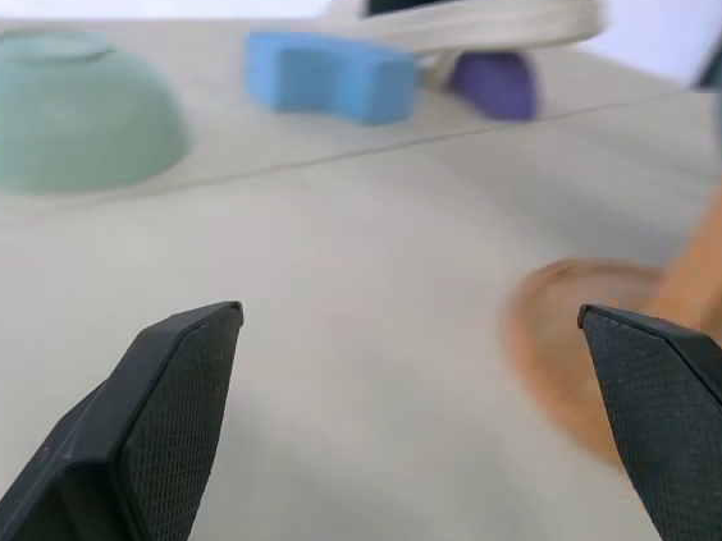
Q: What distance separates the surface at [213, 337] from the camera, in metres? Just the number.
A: 0.087
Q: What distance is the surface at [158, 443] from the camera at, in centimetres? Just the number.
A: 6.5
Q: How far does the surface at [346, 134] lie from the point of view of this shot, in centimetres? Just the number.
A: 36.7
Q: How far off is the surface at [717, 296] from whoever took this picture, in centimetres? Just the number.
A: 17.1
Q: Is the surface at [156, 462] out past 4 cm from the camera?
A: Yes
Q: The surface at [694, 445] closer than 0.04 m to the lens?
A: No
